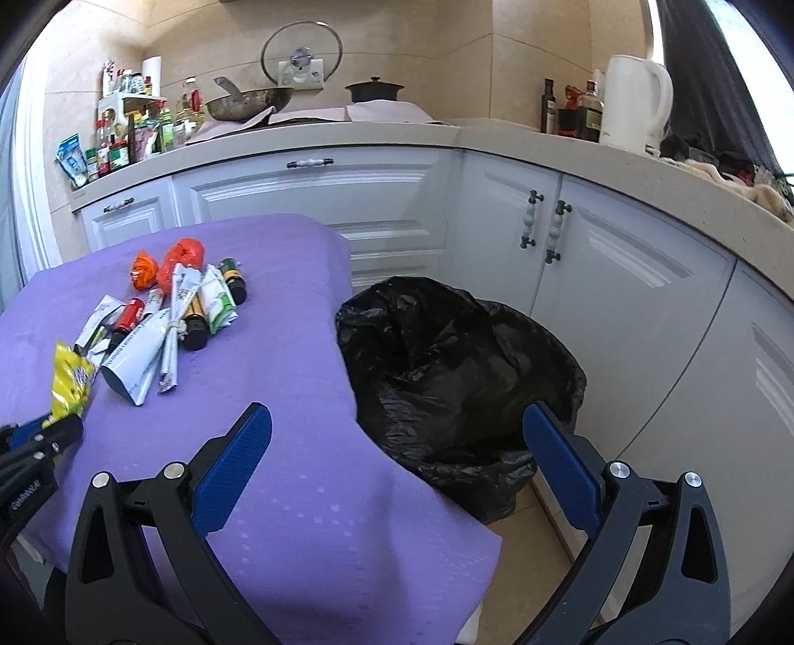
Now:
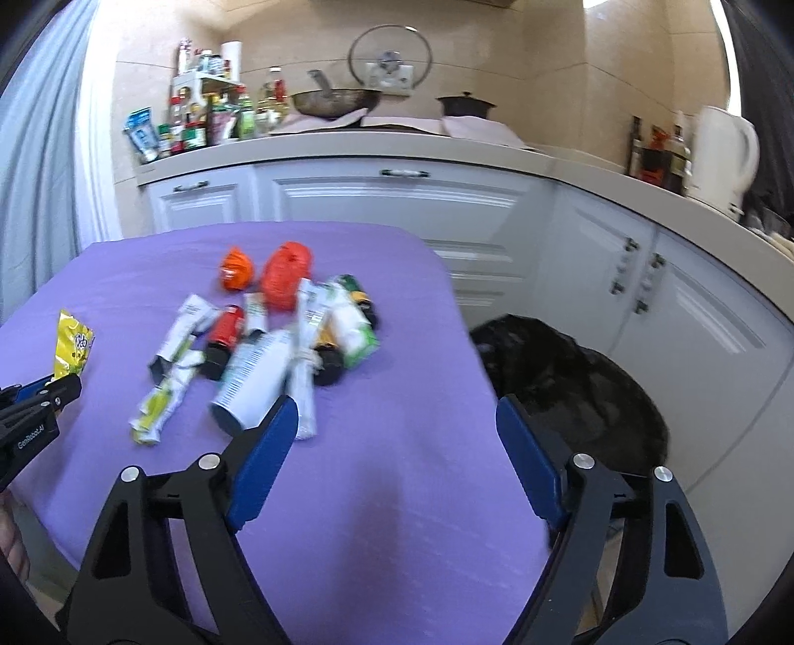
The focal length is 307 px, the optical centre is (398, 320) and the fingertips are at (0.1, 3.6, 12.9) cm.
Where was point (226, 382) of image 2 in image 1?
[113, 352]
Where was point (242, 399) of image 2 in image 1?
[124, 364]
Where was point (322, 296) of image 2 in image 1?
[195, 277]
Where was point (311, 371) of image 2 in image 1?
[177, 336]
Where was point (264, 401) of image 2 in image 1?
[142, 366]
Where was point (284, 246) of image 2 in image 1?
[179, 243]
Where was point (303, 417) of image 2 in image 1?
[168, 373]
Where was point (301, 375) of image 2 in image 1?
[169, 341]
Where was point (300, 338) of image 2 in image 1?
[173, 311]
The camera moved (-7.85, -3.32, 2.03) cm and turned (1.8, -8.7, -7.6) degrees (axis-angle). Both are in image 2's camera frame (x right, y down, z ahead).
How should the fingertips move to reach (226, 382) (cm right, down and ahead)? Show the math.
Match in image 1: (113, 352)
Lens distortion: too large to triangulate
Estimated depth: about 15.1 cm
Right of the camera: about -9.7 cm
Down from the camera: about 3.5 cm
From the fingertips = (right, down, depth) - fingertips = (-9.7, 3.5, 15.1) - (0.1, 3.6, 12.9) = (-9.8, -0.1, 2.2) cm
Is that point where the fingertips would close? no
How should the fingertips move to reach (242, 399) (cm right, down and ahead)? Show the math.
Match in image 1: (124, 364)
Lens distortion: too large to triangulate
Estimated depth: about 14.5 cm
Right of the camera: about -8.3 cm
Down from the camera: about 4.3 cm
From the fingertips = (right, down, depth) - fingertips = (-8.3, 4.3, 14.5) - (0.1, 3.6, 12.9) = (-8.4, 0.7, 1.6) cm
Is that point where the fingertips would close? no
